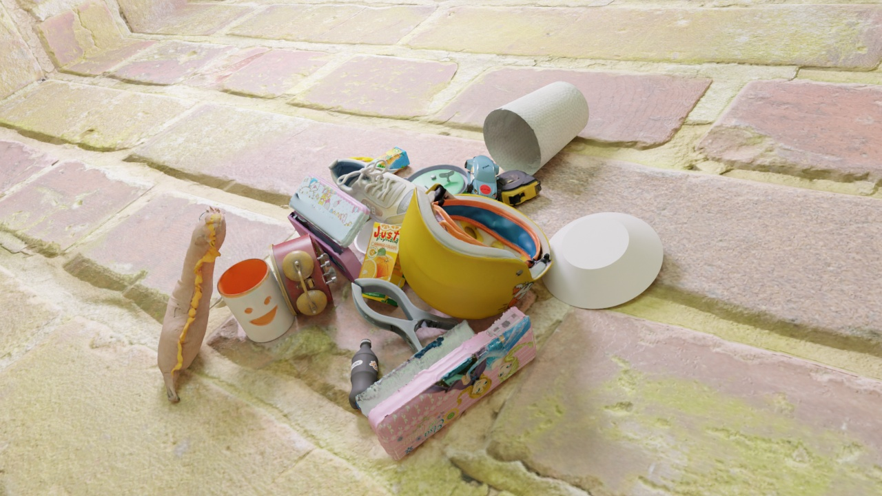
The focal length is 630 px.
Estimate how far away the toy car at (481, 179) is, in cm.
105.5
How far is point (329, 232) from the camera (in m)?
1.011
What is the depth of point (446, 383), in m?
0.747
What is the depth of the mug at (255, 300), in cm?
96.7
